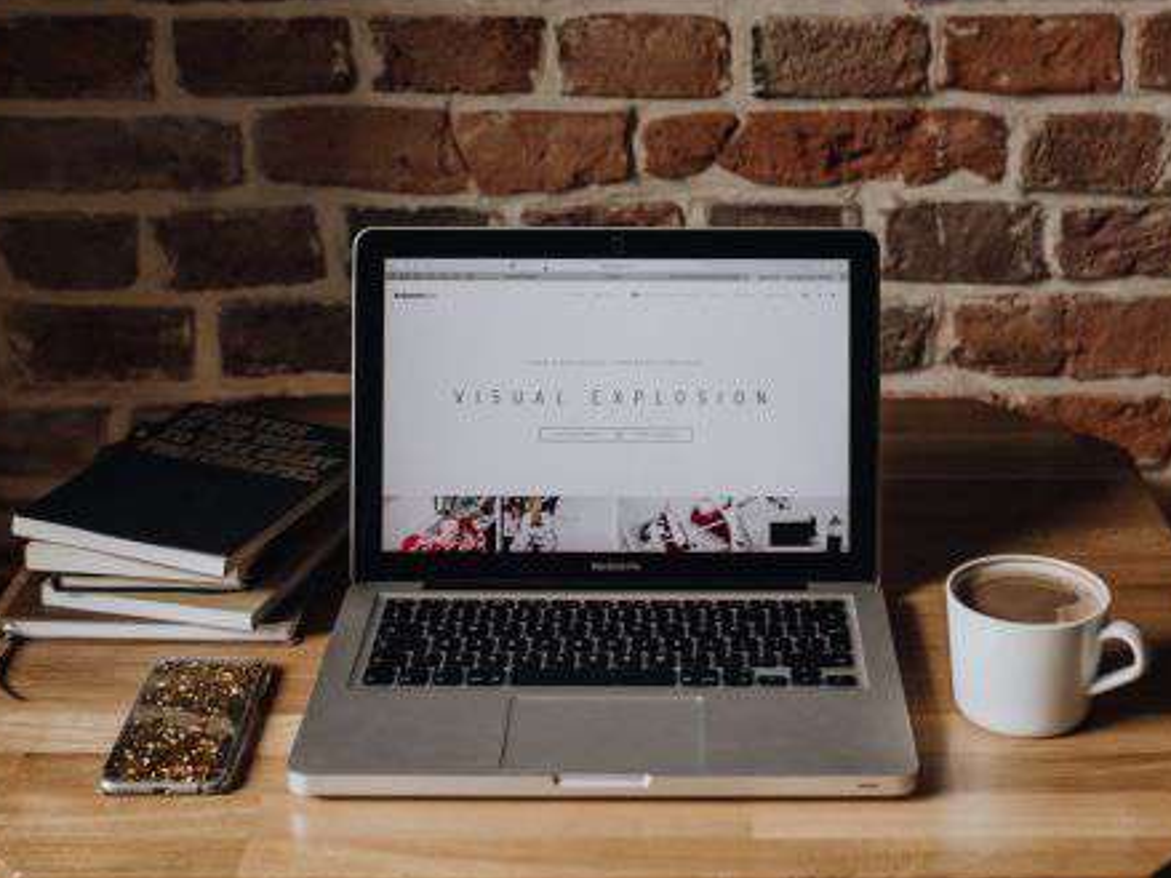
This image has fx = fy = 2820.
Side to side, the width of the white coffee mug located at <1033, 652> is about 10 cm.
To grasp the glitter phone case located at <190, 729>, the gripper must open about 7 cm.
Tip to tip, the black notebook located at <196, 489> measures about 19 cm.
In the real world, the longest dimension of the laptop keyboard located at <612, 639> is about 26 cm.
